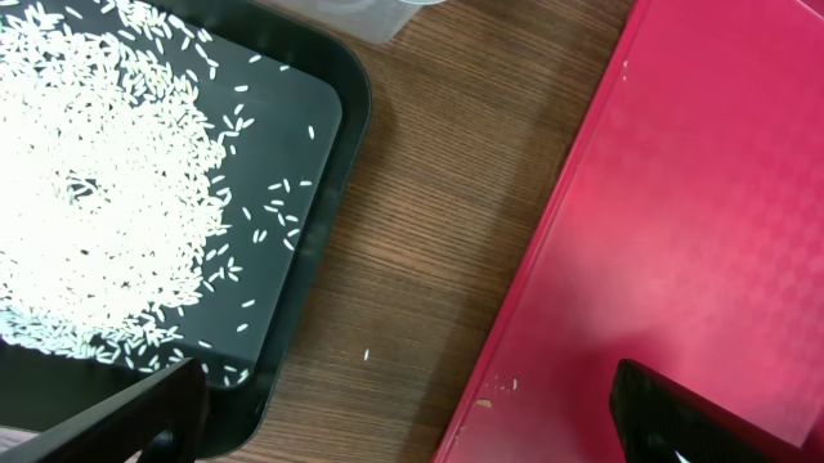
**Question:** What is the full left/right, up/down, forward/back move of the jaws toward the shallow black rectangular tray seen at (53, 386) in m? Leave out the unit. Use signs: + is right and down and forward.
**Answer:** [-0.161, +0.072, +0.066]

